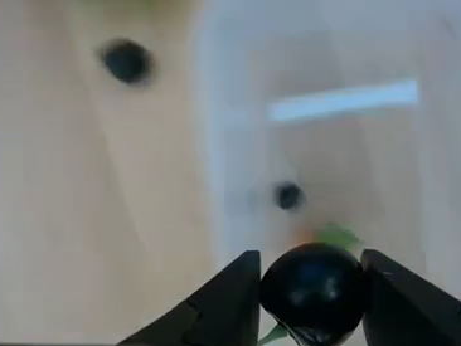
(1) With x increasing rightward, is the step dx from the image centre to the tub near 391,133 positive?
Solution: yes
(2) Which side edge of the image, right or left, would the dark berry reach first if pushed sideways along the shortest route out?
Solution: right
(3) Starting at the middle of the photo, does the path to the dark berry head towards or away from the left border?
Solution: away from
